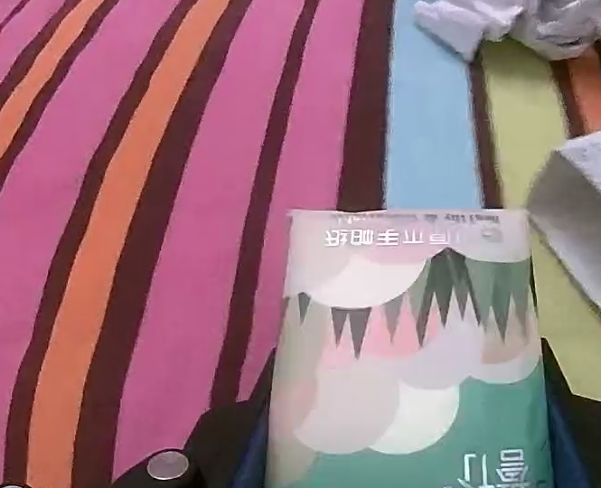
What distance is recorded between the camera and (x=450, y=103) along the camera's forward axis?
7.62 inches

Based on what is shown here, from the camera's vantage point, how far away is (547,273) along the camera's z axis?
15.3 centimetres

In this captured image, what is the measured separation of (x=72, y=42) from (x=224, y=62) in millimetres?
80

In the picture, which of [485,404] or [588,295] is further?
[588,295]

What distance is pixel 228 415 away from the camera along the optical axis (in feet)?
0.31

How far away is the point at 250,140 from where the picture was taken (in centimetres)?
18.8

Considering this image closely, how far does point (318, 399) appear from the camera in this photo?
95mm

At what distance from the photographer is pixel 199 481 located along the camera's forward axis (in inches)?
3.00

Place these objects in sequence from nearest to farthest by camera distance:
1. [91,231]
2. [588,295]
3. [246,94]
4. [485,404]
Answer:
[485,404], [588,295], [91,231], [246,94]

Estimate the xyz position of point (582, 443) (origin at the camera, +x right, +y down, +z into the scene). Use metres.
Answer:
(0.043, 0.032, 0.075)

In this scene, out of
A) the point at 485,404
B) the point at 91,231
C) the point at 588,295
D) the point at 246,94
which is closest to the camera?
the point at 485,404

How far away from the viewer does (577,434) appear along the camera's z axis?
0.08 meters

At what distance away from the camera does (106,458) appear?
0.445 feet

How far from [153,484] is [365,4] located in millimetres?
217

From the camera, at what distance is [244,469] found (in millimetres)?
81

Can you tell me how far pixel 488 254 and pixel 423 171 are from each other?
7.9 centimetres

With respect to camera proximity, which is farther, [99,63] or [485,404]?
[99,63]

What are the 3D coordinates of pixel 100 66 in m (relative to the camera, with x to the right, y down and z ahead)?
(-0.087, -0.073, 0.218)

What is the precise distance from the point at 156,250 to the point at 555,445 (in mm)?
125

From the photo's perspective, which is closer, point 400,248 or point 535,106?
point 400,248

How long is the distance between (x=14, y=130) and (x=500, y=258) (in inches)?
7.51

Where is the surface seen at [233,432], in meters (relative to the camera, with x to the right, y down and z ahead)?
(-0.012, 0.031, 0.090)

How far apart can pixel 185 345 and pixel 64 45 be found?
0.531 feet
